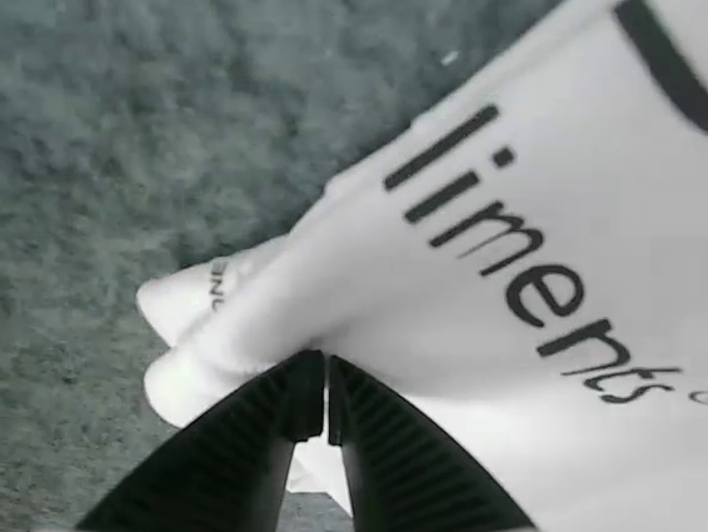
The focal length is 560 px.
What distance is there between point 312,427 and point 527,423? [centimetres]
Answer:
6.0 centimetres.
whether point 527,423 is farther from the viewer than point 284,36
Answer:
Yes.
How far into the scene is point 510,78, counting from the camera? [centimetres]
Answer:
9.2 centimetres.
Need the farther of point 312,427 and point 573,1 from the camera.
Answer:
Point 312,427.
